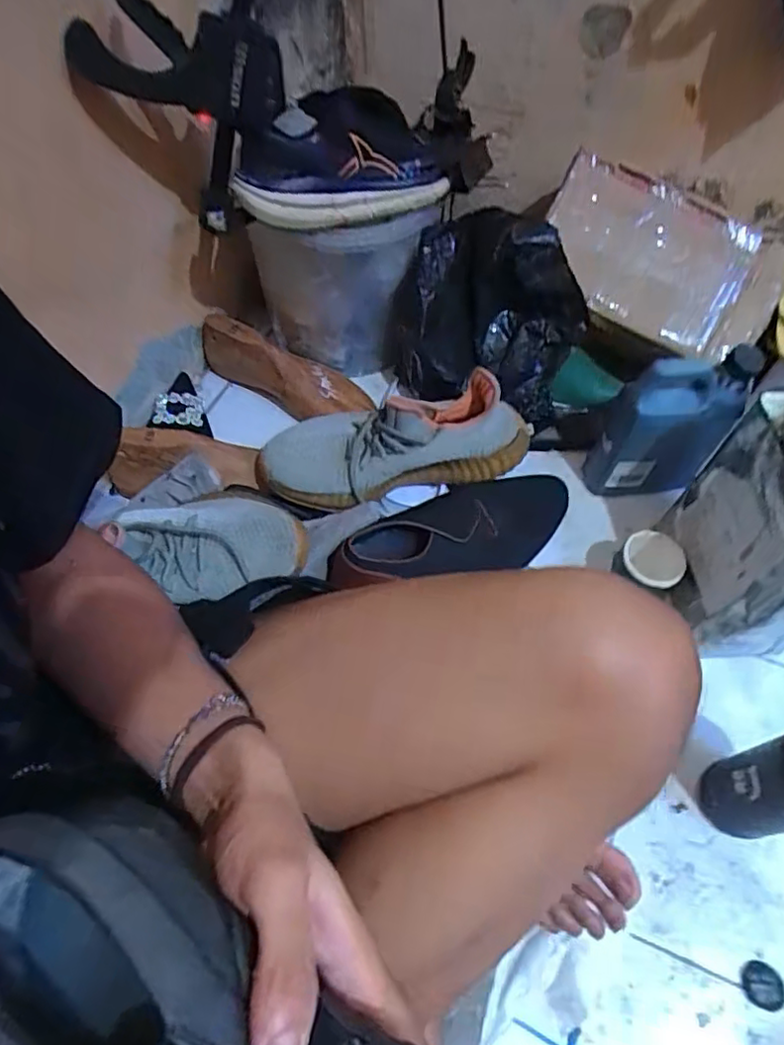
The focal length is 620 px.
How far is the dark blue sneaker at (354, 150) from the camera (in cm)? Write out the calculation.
Edge pixels: (230, 187), (430, 143)
Physical span across the line of sight ≈ 20.3 cm
Span in the image = √((430 − 230)² + (187 − 143)²) = 205 px
Distance from the camera = focal length × physical span / span in the image = 620 × 20.3 / 205 = 61.4 cm
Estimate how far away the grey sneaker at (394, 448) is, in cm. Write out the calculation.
Edge pixels: (264, 490), (518, 413)
Physical span across the line of sight ≈ 29.1 cm
Span in the image = √((518 − 264)² + (490 − 413)²) = 265 px
Distance from the camera = focal length × physical span / span in the image = 620 × 29.1 / 265 = 68.1 cm
